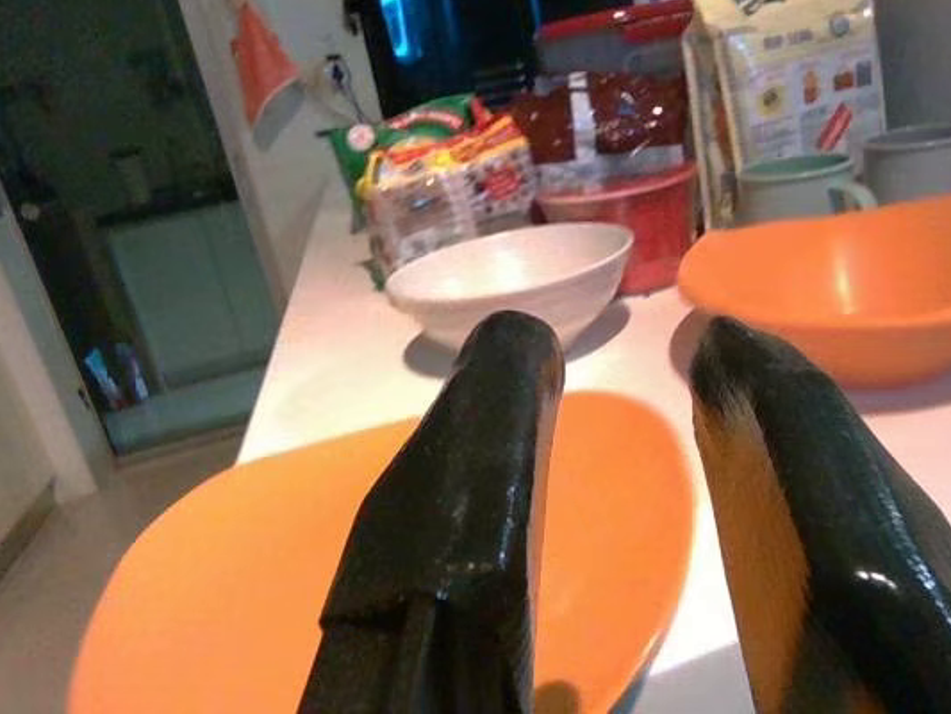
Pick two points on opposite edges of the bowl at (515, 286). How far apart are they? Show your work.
Real size ≈ 14.8 cm
Opposite edges: (386, 286), (618, 286)
Size in pixels = 618 - 386 = 232 px
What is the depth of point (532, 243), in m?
0.523
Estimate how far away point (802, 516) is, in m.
0.062
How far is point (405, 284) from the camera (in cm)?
47.3
